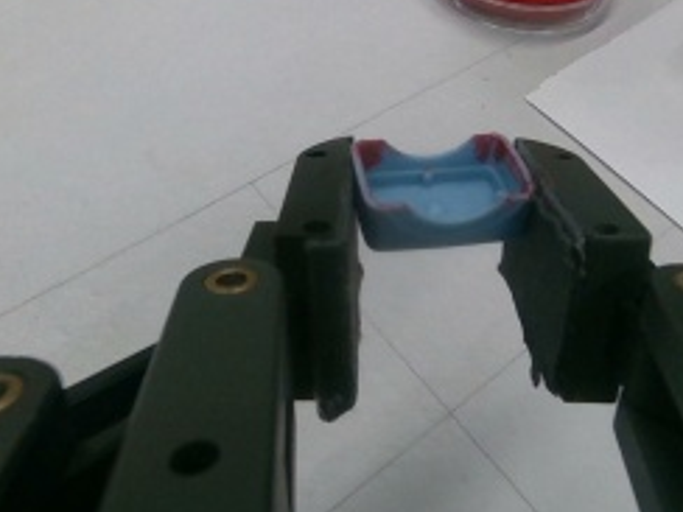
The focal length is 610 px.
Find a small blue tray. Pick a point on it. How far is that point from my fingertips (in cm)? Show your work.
Where the fingertips would meet: pixel (418, 222), depth ≈ 10.8 cm
Small blue tray: pixel (438, 200), depth ≈ 8.6 cm
Forward = object depth - fingertip depth = 8.6 - 10.8 = -2.2 cm
Right of the fingertips ≈ 0.2 cm
Down from the fingertips ≈ -0.2 cm
Distance = √(forward² + right² + down²) = √((-2.2)² + 0.2² + (-0.2)²) = 2.2 cm
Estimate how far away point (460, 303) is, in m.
0.17
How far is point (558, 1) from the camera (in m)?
0.23
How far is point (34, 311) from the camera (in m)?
0.16
